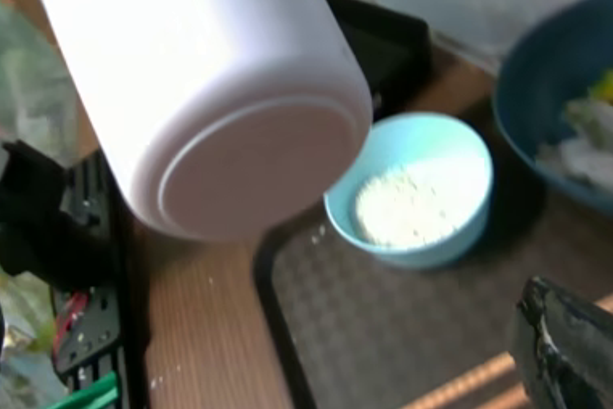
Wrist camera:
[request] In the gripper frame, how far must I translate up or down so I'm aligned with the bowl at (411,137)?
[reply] down by 0.098 m
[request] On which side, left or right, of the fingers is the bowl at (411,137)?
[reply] right
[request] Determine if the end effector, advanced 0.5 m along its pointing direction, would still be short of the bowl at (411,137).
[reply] no
